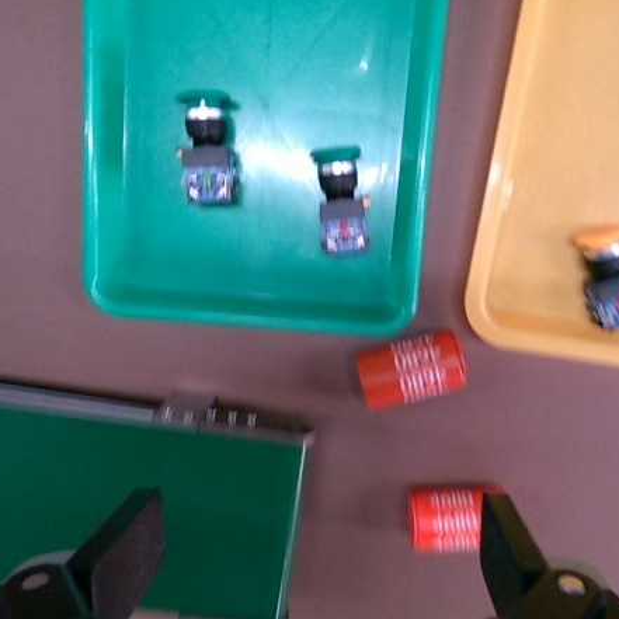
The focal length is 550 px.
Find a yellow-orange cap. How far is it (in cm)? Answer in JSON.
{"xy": [594, 239], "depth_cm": 41.5}
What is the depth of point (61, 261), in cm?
42.5
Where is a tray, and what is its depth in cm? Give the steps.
Location: (326, 59)
Edges: (85, 150), (432, 152)
Apparent span = √((432 - 85)² + (152 - 150)²) = 347 px
Actual span ≈ 25.0 cm
Distance = focal length × actual span / apparent span = 550 × 25.0 / 347 = 39.6 cm
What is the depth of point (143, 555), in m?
0.136
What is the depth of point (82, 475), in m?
0.380
